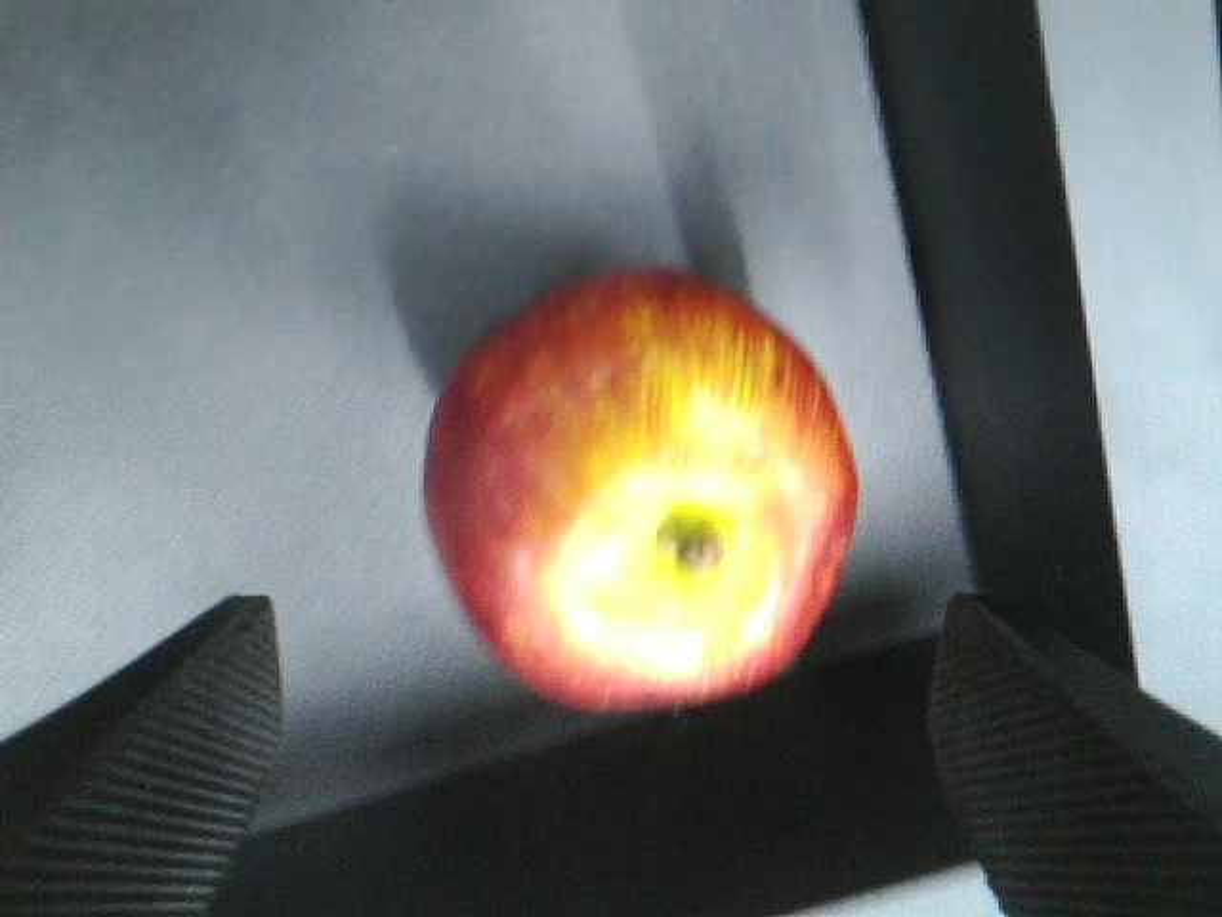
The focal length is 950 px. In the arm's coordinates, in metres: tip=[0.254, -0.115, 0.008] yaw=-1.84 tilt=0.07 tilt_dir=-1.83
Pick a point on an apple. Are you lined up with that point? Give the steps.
Apple: at (642, 476)
Going straight down, the gripper lands at: (610, 578)
Offset right in the picture: about 0.005 m
Offset up in the picture: about 0.015 m
Picture right, in the arm's axes = (cos(yaw), sin(yaw)) = (cos(-1.84), sin(-1.84)) = (-0.266, -0.964)
Picture up, in the arm's axes = (-sin(yaw), cos(yaw)) = (0.964, -0.266)
Move = offset right * picture right + offset up * picture up = 0.005 * (-0.266, -0.964) + 0.015 * (0.964, -0.266) = (0.013, -0.009) m
Goal = tip + move = (0.254, -0.115) + (0.013, -0.009) = (0.267, -0.124) m
Distance to move = sqrt(0.013^2 + (-0.009)^2) = 0.016 m
Lined up (within 0.02 m)? 0.016 < 0.02, so yes
